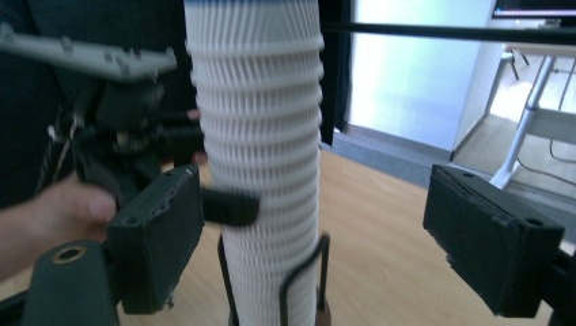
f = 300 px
Tell me which of pixel column 33, row 166 and pixel column 199, row 150 is more distant from the lens. pixel column 33, row 166
Pixel column 428, row 48: less than 300 cm from camera? Yes or no? yes
How far off is pixel column 307, row 258 from whoever took this picture, in centimeters? 22.2
Pixel column 552, row 90 and pixel column 432, row 298: which of them is farther from the lens? pixel column 552, row 90
